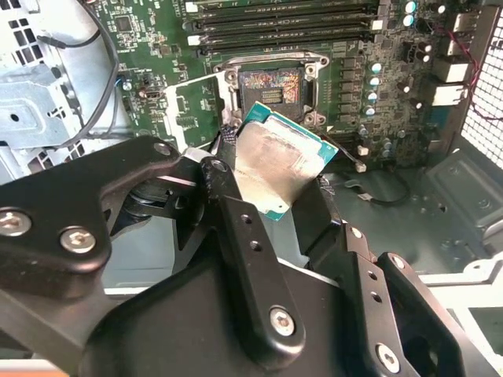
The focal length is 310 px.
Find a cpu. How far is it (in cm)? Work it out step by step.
Pixel: (275, 160)
Opposite edges: (235, 142), (305, 183)
Span in pixels = √((305 - 235)² + (183 - 142)²) = 81 px
Real span ≈ 4.0 cm
Distance from the camera = focal length · real span / span in pixels = 310 · 4.0 / 81 = 15.3 cm
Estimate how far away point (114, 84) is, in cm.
26.2
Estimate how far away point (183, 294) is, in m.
0.065
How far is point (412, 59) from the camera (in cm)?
26.3
